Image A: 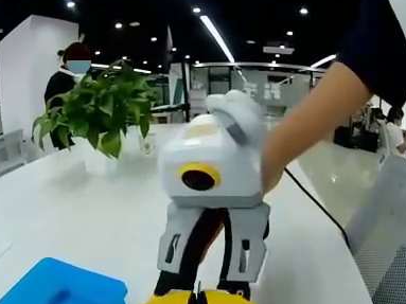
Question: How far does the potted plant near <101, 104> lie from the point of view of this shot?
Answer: It's about 52.3 cm away.

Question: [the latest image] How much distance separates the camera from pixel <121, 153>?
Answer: Looks like 89.2 cm.

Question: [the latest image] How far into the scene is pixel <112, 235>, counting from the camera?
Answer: Somewhere near 32.6 cm.

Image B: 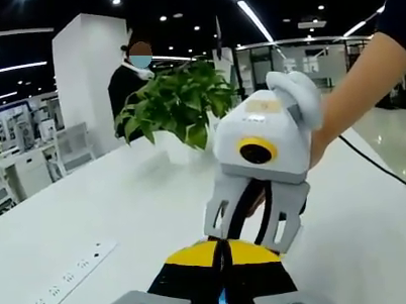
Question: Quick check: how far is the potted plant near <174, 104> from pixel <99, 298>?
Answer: roughly 50.5 cm

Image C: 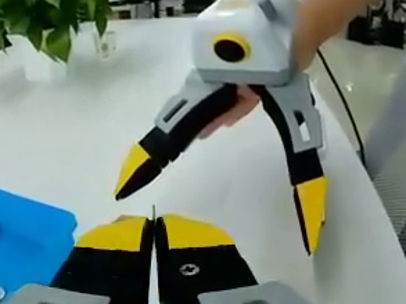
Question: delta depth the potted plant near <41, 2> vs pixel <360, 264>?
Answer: Something like 24.7 cm.

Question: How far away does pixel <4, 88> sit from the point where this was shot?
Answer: Maybe 56.8 cm.

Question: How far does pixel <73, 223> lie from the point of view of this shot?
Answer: About 19.3 cm.

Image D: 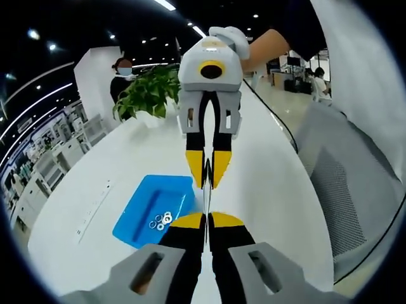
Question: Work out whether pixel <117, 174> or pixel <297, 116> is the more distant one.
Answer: That would be pixel <297, 116>.

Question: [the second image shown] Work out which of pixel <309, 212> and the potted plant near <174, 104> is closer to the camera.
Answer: Looks like pixel <309, 212>.

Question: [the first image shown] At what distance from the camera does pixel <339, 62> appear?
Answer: Close to 24.0 cm.

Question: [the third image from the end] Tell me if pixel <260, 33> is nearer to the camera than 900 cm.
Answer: yep

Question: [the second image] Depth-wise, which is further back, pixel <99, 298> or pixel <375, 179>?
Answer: I'd go with pixel <375, 179>.

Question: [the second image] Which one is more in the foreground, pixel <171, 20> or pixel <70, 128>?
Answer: The closer one is pixel <70, 128>.

